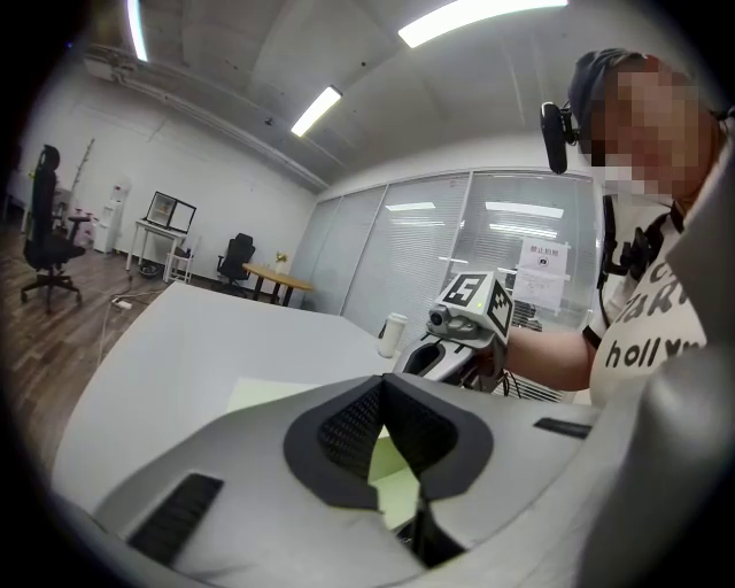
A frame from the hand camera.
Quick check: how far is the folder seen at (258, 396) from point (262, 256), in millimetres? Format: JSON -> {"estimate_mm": 3630}
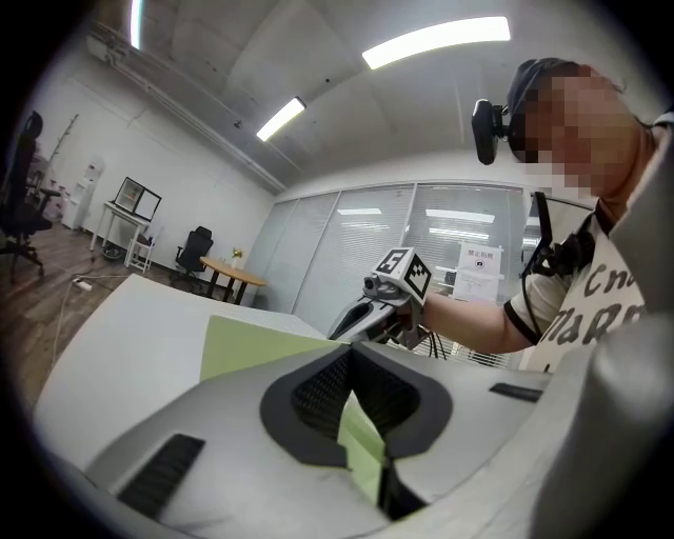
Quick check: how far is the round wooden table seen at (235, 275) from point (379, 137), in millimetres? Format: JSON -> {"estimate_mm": 3005}
